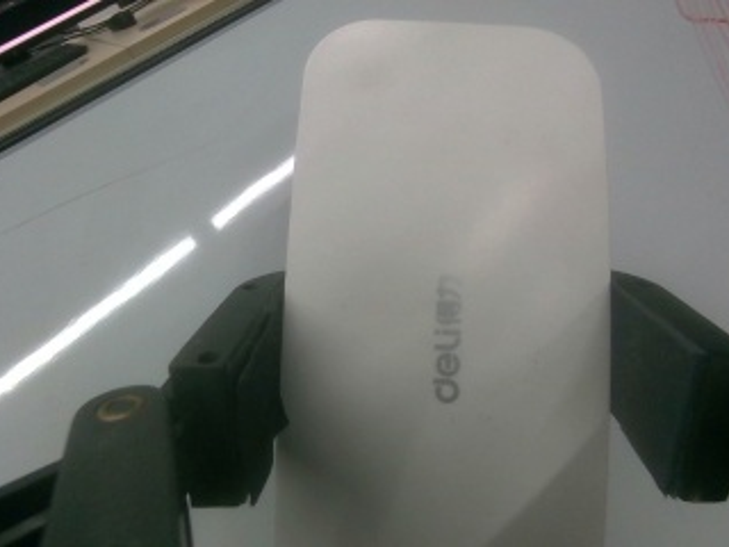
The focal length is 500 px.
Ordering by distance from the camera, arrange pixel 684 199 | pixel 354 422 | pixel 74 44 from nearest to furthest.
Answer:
pixel 354 422 < pixel 684 199 < pixel 74 44

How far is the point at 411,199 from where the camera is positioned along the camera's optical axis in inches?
3.63

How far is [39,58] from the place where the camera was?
140.9 centimetres

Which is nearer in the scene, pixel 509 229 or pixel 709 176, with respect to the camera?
pixel 509 229

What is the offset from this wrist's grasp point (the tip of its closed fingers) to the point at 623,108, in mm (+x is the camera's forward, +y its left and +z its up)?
(85, -90, 76)

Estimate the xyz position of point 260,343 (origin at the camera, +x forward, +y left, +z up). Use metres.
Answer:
(0.079, 0.016, -0.011)

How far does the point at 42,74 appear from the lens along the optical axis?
1.29m

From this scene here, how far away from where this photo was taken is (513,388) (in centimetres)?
8.6

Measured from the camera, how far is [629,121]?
7.73 inches

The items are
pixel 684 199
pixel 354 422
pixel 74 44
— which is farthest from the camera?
pixel 74 44

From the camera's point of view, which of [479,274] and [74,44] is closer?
[479,274]

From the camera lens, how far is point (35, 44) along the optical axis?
1435 mm

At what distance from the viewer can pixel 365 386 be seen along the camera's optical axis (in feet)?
0.29

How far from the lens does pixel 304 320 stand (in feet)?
0.30

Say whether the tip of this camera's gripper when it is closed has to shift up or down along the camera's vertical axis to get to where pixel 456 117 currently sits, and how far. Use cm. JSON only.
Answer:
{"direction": "up", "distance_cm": 3.8}

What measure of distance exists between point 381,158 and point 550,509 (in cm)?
7.0

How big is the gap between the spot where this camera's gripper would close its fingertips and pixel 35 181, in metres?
0.12

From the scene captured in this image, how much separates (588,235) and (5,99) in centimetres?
149.8

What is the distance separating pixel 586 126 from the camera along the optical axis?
0.09 m

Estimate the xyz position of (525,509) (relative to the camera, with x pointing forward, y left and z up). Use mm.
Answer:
(84, -28, -41)

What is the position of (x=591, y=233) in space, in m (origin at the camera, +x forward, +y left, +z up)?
(0.090, -0.042, 0.007)

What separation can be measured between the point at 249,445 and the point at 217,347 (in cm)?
1.5

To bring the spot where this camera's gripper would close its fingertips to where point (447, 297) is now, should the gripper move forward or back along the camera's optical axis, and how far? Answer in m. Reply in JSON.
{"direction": "back", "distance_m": 0.024}

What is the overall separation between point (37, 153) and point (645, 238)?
0.681ft

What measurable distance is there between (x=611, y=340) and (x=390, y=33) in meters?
0.07

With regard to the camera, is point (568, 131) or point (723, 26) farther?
point (723, 26)

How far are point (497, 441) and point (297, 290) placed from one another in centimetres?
4.5
